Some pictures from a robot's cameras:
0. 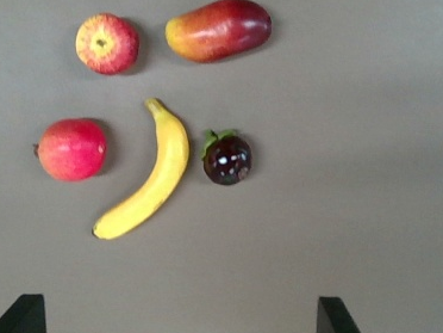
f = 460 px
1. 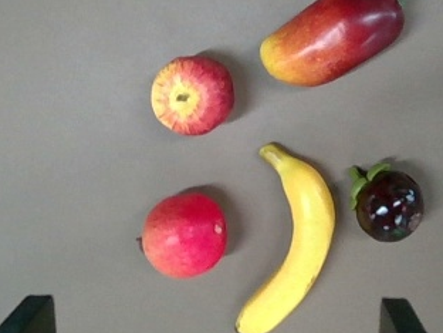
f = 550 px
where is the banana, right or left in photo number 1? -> right
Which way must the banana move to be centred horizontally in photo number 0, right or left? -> right
